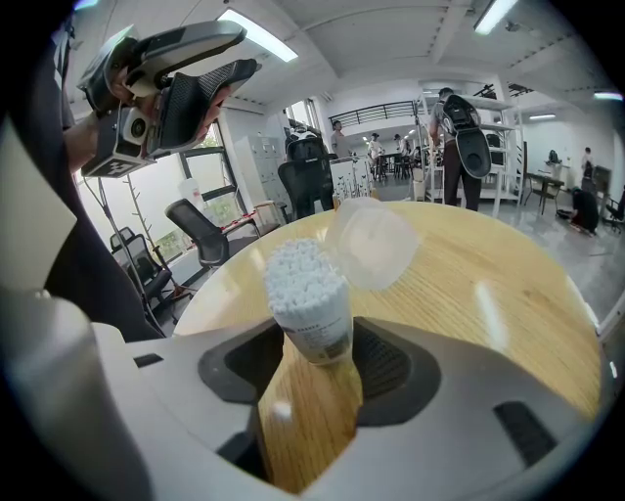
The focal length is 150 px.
How far into the scene is the spot at (217, 153), counting from the camera in cm? Answer in a sentence. The spot at (217, 153) lies at roughly 235.9 centimetres from the camera.
Can you tell me which is farther away, the spot at (335, 365) or the spot at (325, 162)? Answer in a sentence. Of the spot at (335, 365) and the spot at (325, 162), the one farther from the camera is the spot at (325, 162).
is the spot at (440, 227) nearer to camera compared to the spot at (275, 185)
Return a boolean. true
How far back from the lens is the spot at (234, 226) in cm? Tell me briefly. The spot at (234, 226) sits 105.5 centimetres from the camera.
How far is the spot at (373, 305) from where the picture was taken in cm? Answer in a sentence. Along the camera's viewing axis, the spot at (373, 305) is 13.9 centimetres out.
What's the 3D distance the spot at (275, 185) to the spot at (440, 227) in cm? Answer in a sentence. The spot at (275, 185) and the spot at (440, 227) sit about 308.2 centimetres from each other.
